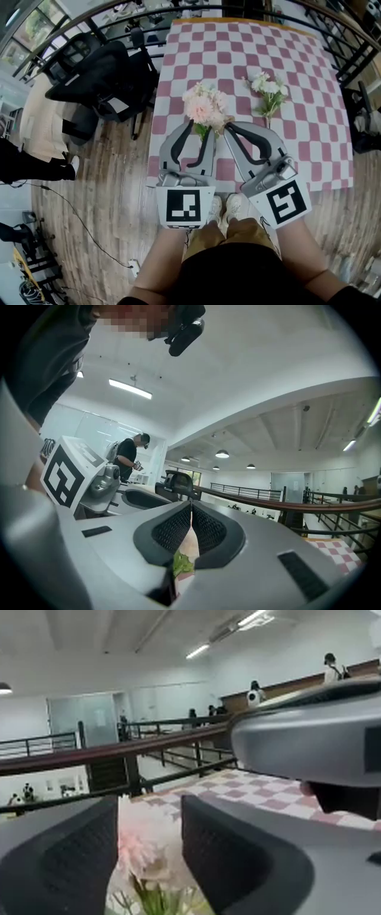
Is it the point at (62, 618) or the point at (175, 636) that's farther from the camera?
I'd go with the point at (175, 636).
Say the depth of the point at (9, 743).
It's about 4.01 m away.
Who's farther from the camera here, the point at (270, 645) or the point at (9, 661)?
I think the point at (270, 645).
